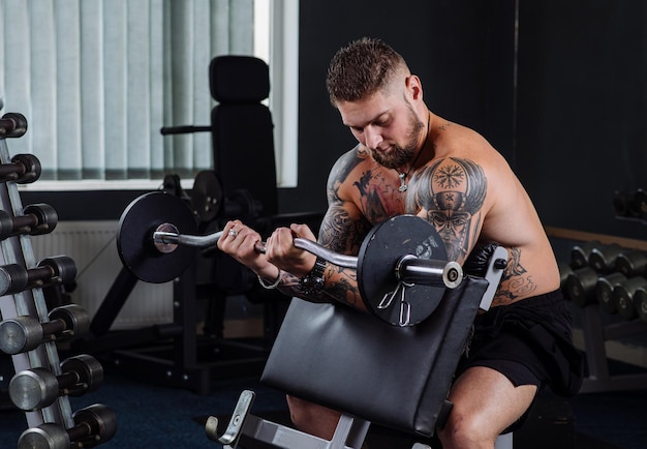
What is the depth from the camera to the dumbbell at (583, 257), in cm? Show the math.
Opposite edges: (573, 246), (600, 246)
Actual size across the view ≈ 10.7 cm
Apparent size = 600 − 573 = 27 px
Focal length ≈ 1040 px
Depth = focal length × actual size ÷ apparent size = 1040 × 10.7 ÷ 27 = 412.1 cm
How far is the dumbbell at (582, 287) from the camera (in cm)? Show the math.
Opposite edges: (583, 267), (582, 307)
Actual size across the view ≈ 14.9 cm
Apparent size = √((583 − 582)² + (307 − 267)²) = 40 px
Depth = focal length × actual size ÷ apparent size = 1040 × 14.9 ÷ 40 = 387.4 cm
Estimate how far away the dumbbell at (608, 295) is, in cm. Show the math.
Opposite edges: (617, 272), (604, 309)
Actual size across the view ≈ 14.6 cm
Apparent size = √((617 − 604)² + (309 − 272)²) = 39 px
Depth = focal length × actual size ÷ apparent size = 1040 × 14.6 ÷ 39 = 389.3 cm
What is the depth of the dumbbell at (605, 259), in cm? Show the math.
Opposite edges: (589, 253), (620, 253)
Actual size across the view ≈ 12.2 cm
Apparent size = 620 − 589 = 31 px
Depth = focal length × actual size ÷ apparent size = 1040 × 12.2 ÷ 31 = 409.3 cm
